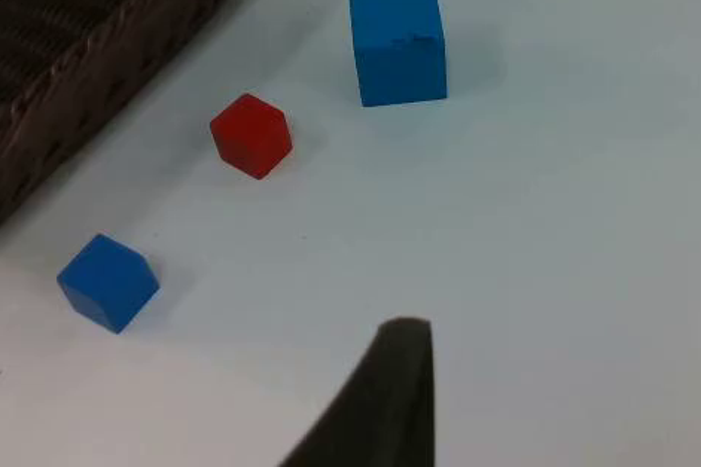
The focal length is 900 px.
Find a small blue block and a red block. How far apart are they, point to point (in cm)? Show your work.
Small blue block: at (107, 281), depth: about 41.5 cm
Red block: at (250, 131), depth: about 47.2 cm
Difference across the image: about 8.5 cm
Depth difference = 47.2 - 41.5 = 5.7 cm
Total distance = sqrt(difference across the image^2 + depth difference^2) = sqrt(8.5^2 + 5.7^2) = 10.2 cm
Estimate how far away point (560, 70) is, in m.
0.537
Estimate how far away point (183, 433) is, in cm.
39.5
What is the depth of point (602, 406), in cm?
40.0
